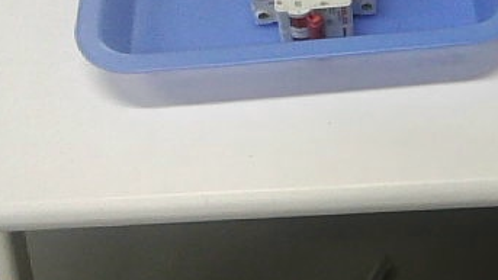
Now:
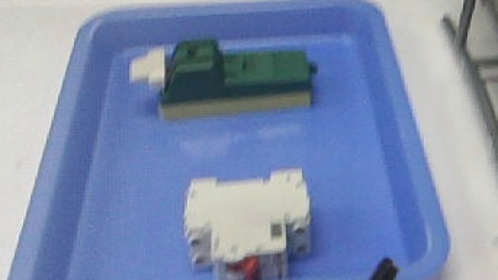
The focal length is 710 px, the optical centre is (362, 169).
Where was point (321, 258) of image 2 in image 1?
[388, 16]
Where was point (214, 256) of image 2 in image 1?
[277, 10]
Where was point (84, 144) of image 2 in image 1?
out of view
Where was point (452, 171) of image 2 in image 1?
out of view
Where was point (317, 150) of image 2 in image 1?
out of view
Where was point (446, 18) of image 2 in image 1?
out of view
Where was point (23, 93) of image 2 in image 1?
out of view
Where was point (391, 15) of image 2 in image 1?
out of view
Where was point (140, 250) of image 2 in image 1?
[202, 5]
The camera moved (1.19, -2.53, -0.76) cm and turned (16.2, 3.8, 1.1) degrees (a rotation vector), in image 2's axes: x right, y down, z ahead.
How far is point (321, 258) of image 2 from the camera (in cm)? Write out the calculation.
Match in image 1: (388, 16)
Lens distortion: small
Corrected for the turn = (388, 16) rotated by (-16.2, -3.8, -1.1) degrees = (340, 219)
Parallax in y = 219 − 258 = -39 px
Pixels from centre = 219 − 169 = 50 px
Depth = (focal length × move down − pixels from centre × move ahead) ÷ parallax = (710 × (-2.53) − 50 × (-0.76)) ÷ (-39) = (-1796.3 − (-38)) ÷ (-39) = -1758.3 ÷ (-39) = 45.1 cm
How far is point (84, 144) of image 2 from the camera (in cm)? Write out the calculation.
Match in image 1: out of view, so can't triangulate
Estimated depth ≈ 52.1 cm
